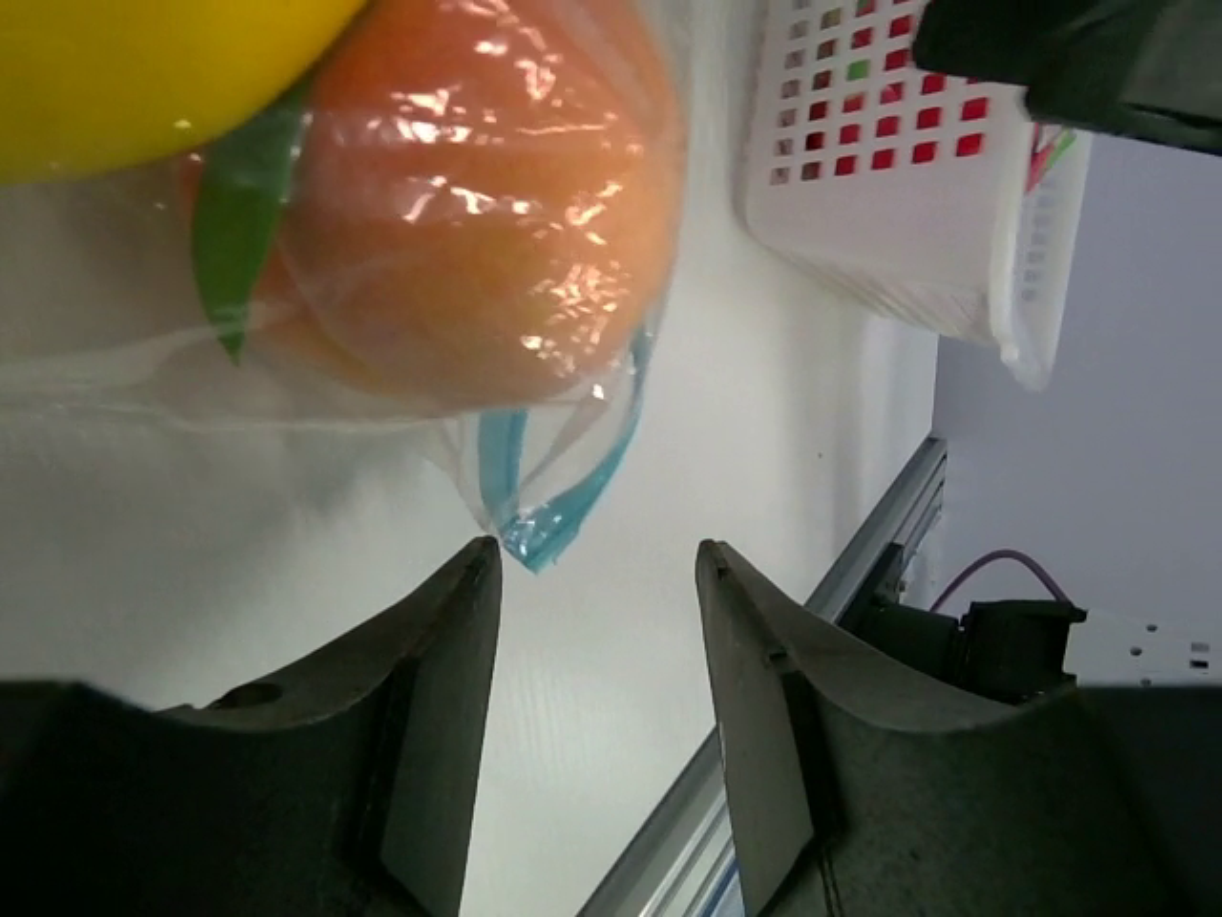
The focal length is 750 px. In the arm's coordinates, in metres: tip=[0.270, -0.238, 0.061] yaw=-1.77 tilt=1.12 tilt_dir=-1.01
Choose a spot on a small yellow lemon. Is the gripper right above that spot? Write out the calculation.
Small yellow lemon: pixel (159, 71)
Going straight down, the gripper lands at: (417, 519)
Offset right in the picture ≈ -0.080 m
Offset up in the picture ≈ 0.069 m
Picture right, in the arm's axes = (cos(yaw), sin(yaw)) = (cos(-1.77), sin(-1.77)) = (-0.198, -0.980)
Picture up, in the arm's axes = (-sin(yaw), cos(yaw)) = (0.980, -0.198)
Move = offset right * picture right + offset up * picture up = -0.080 * (-0.198, -0.980) + 0.069 * (0.980, -0.198) = (0.083, 0.065) m
Goal = tip + move = (0.270, -0.238) + (0.083, 0.065) = (0.353, -0.173) m
Distance to move = sqrt(0.083^2 + 0.065^2) = 0.105 m
Lined up (within 0.02 m)? 0.105 >= 0.02, so no
